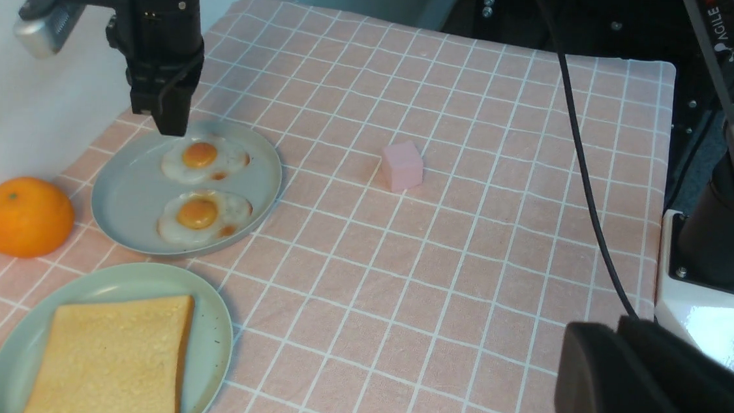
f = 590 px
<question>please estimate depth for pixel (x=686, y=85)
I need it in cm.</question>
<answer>95.2 cm</answer>
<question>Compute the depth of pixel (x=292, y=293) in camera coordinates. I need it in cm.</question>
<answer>55.3 cm</answer>
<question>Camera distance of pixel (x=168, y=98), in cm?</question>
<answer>51.5 cm</answer>
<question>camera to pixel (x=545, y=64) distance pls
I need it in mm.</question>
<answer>812 mm</answer>
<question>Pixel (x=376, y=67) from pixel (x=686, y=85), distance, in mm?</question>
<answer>525 mm</answer>
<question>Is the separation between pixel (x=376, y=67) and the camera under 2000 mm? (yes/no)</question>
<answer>Yes</answer>
